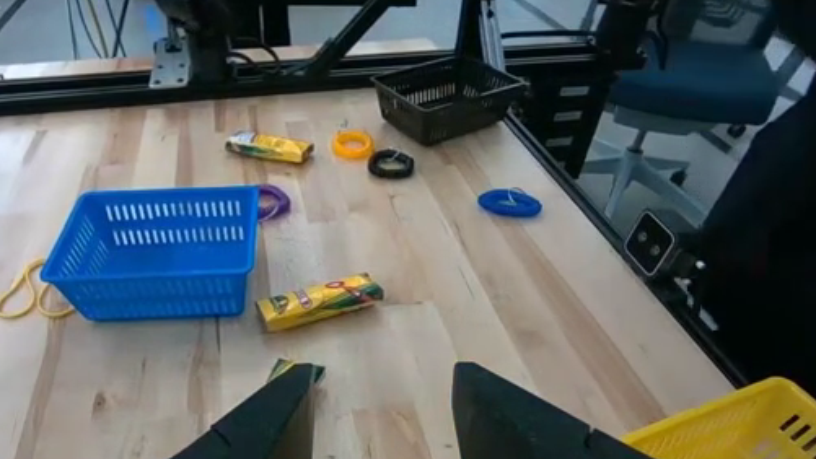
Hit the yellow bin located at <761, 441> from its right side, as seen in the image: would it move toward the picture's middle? yes
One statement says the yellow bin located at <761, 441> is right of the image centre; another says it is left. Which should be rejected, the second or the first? the second
